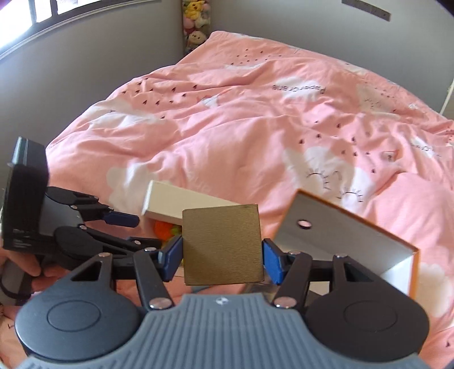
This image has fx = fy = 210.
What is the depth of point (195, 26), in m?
1.53
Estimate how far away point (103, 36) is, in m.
0.98
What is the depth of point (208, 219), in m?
0.14
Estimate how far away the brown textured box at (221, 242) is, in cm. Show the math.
Real size: about 5.0 cm
Edges: (220, 207), (224, 284)
Apparent size = sqrt((224 - 220)^2 + (284 - 207)^2) = 77 px
Depth = focal length * real size / apparent size = 210 * 5.0 / 77 = 13.6 cm
